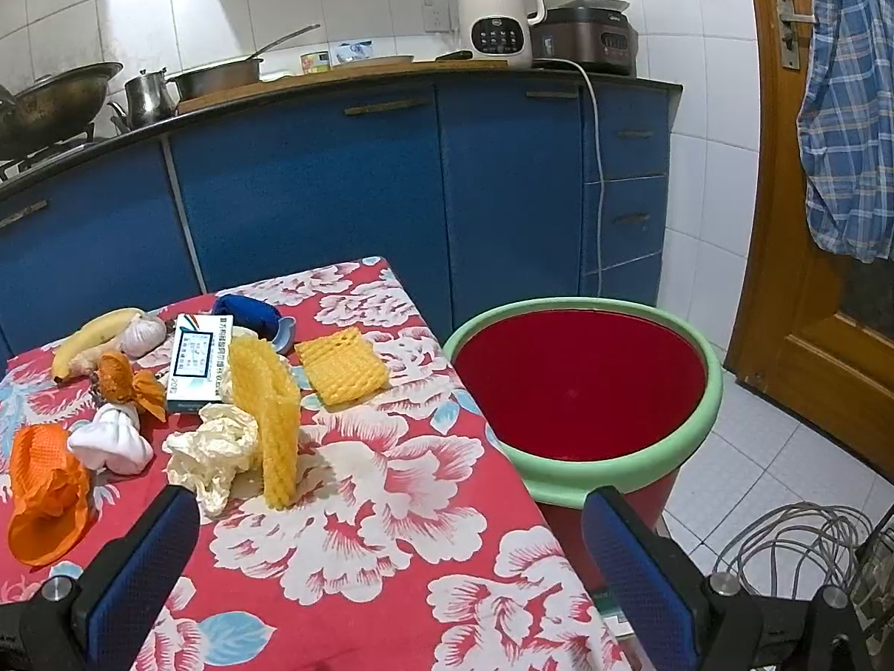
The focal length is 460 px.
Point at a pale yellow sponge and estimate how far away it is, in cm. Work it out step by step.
Position in the image: (343, 366)
Edges: (308, 379), (374, 353)
Size in the image = sqrt((374 - 308)^2 + (379 - 353)^2) = 71 px
Physical size ≈ 5.4 cm
Distance = focal length * physical size / size in the image = 460 * 5.4 / 71 = 35.0 cm
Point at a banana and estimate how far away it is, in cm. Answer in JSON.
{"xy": [100, 330], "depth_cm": 45.9}
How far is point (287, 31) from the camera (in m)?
0.952
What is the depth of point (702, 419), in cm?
26.7
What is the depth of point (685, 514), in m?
0.753
